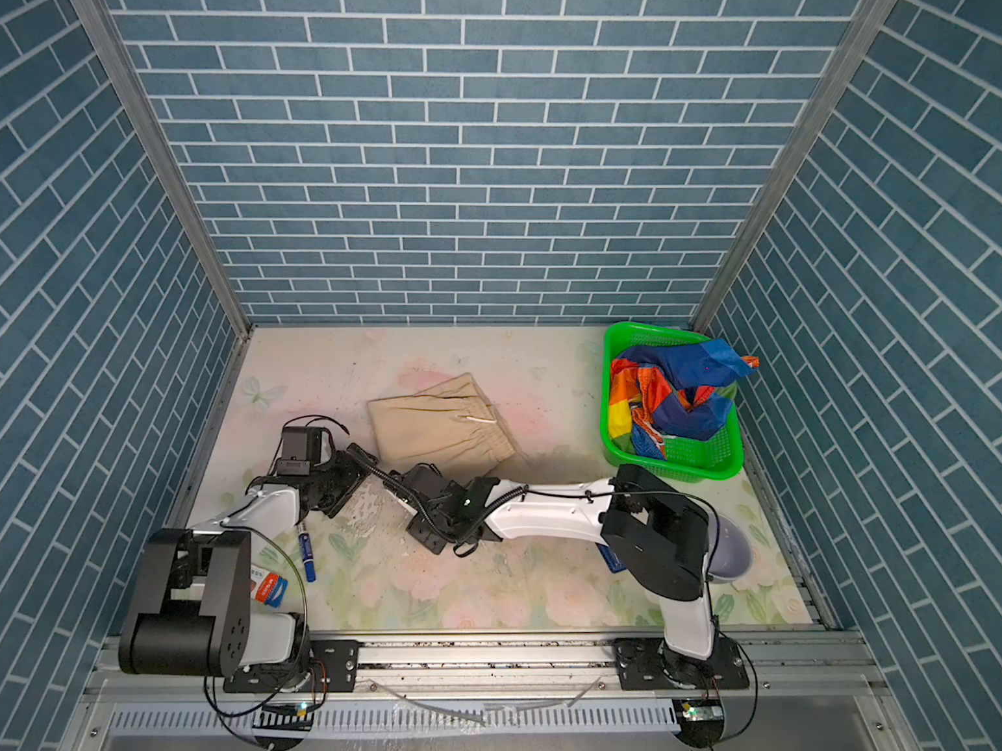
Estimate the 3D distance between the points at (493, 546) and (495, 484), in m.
0.29
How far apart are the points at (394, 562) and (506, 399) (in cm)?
42.8
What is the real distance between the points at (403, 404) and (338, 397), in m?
0.17
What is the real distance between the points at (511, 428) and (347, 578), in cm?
44.4
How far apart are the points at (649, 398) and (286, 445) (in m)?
0.70
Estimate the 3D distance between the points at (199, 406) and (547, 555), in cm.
81.2
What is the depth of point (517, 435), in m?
1.04
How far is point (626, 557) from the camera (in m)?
0.50
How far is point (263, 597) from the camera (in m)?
0.81
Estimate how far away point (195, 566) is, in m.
0.48
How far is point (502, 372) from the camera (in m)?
1.14
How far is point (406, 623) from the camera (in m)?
0.80
